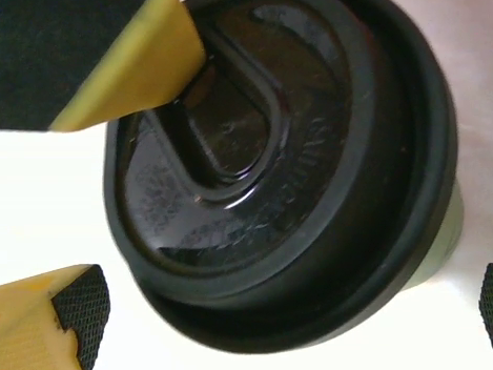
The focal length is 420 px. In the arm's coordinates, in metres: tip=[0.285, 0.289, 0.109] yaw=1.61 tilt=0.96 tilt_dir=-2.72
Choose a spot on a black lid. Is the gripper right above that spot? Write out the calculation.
Black lid: pixel (278, 199)
Where the gripper would land: (296, 285)
Offset right in the picture ≈ 0.007 m, ignoring height (the point only appears left of the landing spot because of the viewpoint)
Offset up in the picture ≈ 0.015 m
Picture right, in the arm's axes = (cos(yaw), sin(yaw)) = (cos(1.61), sin(1.61)) = (-0.039, 0.999)
Picture up, in the arm's axes = (-sin(yaw), cos(yaw)) = (-0.999, -0.039)
Move = offset right * picture right + offset up * picture up = 0.007 * (-0.039, 0.999) + 0.015 * (-0.999, -0.039) = (-0.015, 0.006) m
Goal = tip + move = (0.285, 0.289) + (-0.015, 0.006) = (0.270, 0.295) m
Distance to move = sqrt((-0.015)^2 + 0.006^2) = 0.016 m
Lined up (within 0.02 m)? 0.016 < 0.02, so yes
